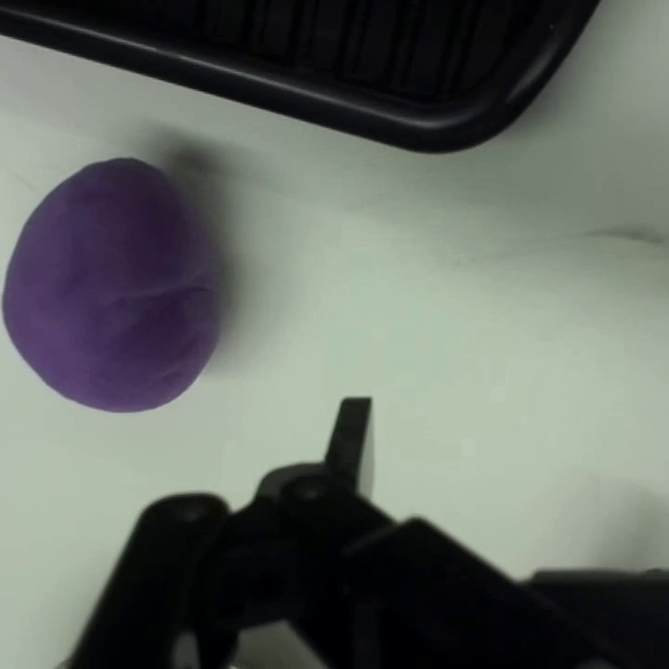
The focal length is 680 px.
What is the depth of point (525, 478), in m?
0.256
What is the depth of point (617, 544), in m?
0.254
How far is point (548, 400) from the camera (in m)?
0.246
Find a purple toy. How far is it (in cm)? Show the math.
Position in the image: (113, 287)
Edges: (50, 193), (179, 395)
Apparent size = sqrt((179 - 50)^2 + (395 - 193)^2) = 240 px
True size ≈ 7.7 cm
Distance from the camera = focal length * true size / apparent size = 680 * 7.7 / 240 = 21.8 cm
